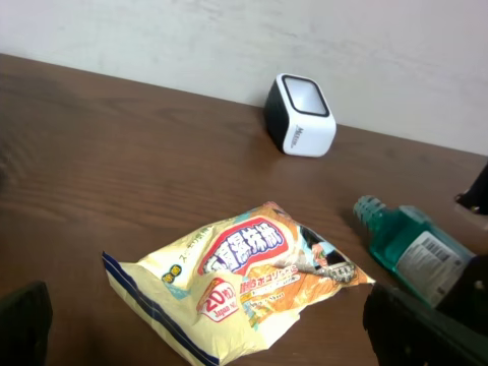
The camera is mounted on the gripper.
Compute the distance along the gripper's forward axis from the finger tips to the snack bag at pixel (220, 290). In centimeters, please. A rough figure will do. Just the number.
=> 11
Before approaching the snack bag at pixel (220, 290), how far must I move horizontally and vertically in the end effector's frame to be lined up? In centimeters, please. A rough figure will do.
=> right: 1 and down: 10
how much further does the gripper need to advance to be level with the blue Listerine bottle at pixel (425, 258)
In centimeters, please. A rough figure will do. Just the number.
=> 18
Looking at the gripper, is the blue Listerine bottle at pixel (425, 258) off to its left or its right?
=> right
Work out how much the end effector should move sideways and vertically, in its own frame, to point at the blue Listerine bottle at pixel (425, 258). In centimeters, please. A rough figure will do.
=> right: 21 and down: 13
